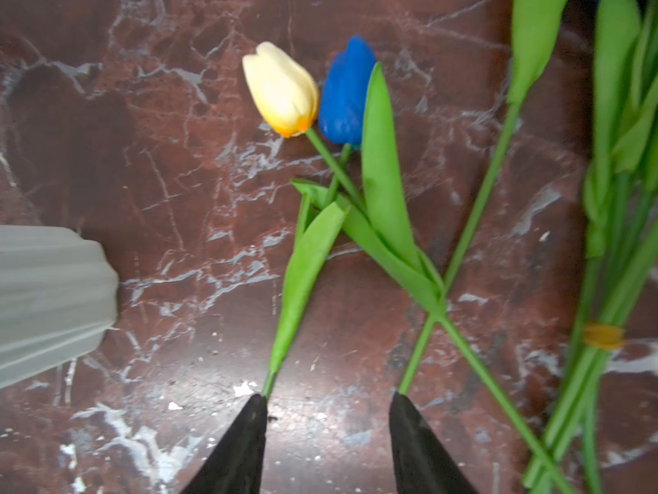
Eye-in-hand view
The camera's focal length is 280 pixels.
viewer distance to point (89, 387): 19 cm.
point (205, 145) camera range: 18 cm.
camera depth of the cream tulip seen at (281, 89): 14 cm.
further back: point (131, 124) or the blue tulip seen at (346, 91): Point (131, 124).
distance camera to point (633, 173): 14 cm.
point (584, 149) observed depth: 15 cm.
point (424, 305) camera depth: 15 cm.
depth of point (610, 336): 13 cm.
